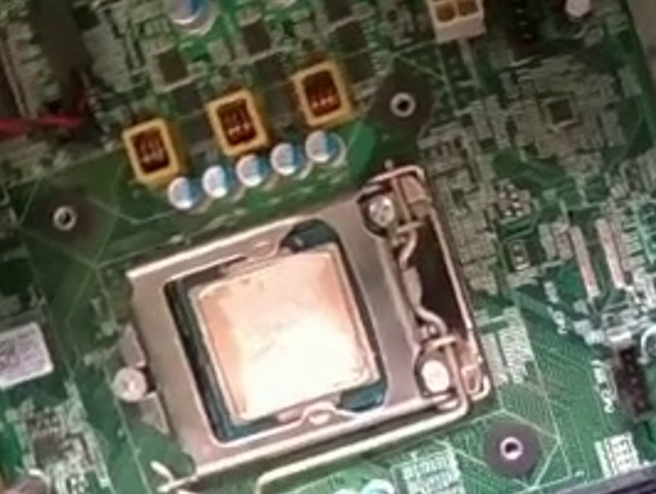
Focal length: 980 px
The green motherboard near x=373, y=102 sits 0.207 metres from the camera.
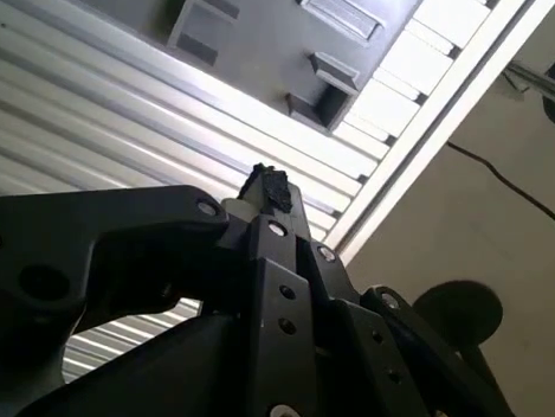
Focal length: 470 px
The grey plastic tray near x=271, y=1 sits 0.314 metres from the camera.
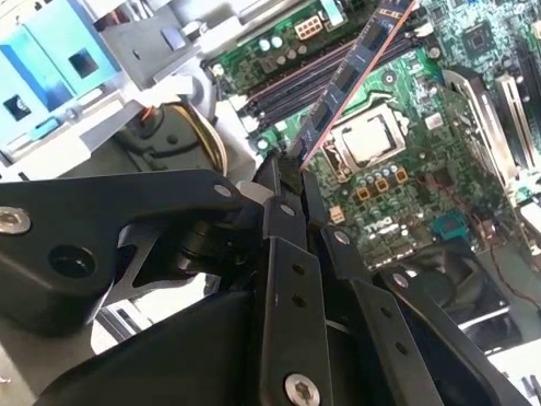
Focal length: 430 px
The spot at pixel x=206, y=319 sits 0.077 metres from the camera.
